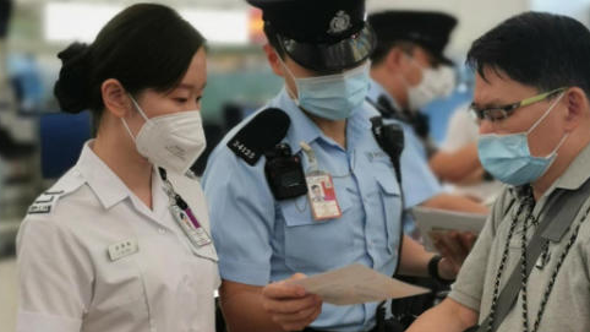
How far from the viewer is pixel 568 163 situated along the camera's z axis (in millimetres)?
1679

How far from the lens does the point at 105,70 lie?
1738 millimetres

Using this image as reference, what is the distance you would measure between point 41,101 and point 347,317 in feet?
47.1

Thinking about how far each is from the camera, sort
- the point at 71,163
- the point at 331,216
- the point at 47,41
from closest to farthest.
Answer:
the point at 331,216
the point at 71,163
the point at 47,41

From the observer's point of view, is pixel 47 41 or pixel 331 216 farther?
pixel 47 41

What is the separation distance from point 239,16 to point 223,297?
12.8 m

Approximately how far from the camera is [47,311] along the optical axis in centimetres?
159

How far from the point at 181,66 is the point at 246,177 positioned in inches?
16.8

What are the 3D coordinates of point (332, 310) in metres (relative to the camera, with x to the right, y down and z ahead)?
(0.09, 0.33, 2.21)

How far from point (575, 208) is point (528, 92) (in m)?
0.21

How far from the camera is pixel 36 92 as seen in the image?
1665cm

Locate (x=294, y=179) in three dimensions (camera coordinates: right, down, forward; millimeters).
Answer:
(-2, 30, 2122)

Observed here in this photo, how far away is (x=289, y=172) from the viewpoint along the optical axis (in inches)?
83.8

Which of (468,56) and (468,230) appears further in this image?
(468,230)

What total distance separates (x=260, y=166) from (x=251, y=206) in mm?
95

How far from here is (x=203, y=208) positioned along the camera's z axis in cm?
193

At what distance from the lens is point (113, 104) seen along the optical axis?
1.75 metres

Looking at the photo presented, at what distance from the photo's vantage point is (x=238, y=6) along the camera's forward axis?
46.6ft

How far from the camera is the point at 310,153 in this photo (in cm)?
223

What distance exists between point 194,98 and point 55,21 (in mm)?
10997

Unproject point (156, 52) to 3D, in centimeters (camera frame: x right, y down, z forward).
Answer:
(-25, -20, 172)

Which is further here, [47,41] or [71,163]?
[47,41]

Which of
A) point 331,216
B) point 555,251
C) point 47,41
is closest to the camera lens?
point 555,251
